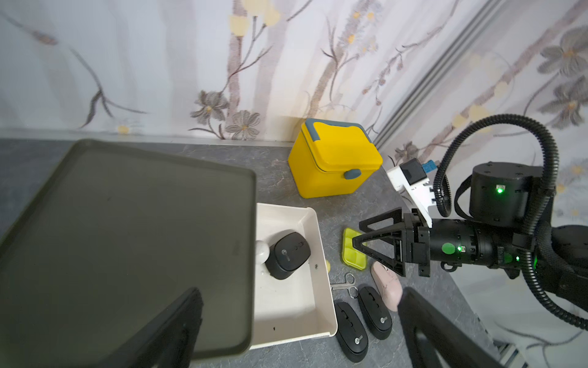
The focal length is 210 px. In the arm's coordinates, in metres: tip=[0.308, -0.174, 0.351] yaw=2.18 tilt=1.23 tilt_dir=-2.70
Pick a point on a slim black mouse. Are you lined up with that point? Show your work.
Slim black mouse: at (352, 335)
Spot straight below the gripper: (234, 336)
Gap right in the picture ≈ 0.264 m
Gap up in the picture ≈ 0.030 m
Picture right, in the arm's axes = (cos(yaw), sin(yaw)) = (cos(2.18), sin(2.18)) = (-0.572, 0.820)
Picture up, in the arm's axes = (-sin(yaw), cos(yaw)) = (-0.820, -0.572)
Move = gap right * picture right + gap up * picture up = 0.264 * (-0.572, 0.820) + 0.030 * (-0.820, -0.572) = (-0.176, 0.199) m
Target = tip + move = (0.308, -0.174) + (-0.176, 0.199) = (0.132, 0.025) m
Distance to move = sqrt((-0.176)^2 + 0.199^2) = 0.266 m
Lined up (within 0.02 m)? 0.266 >= 0.02, so no
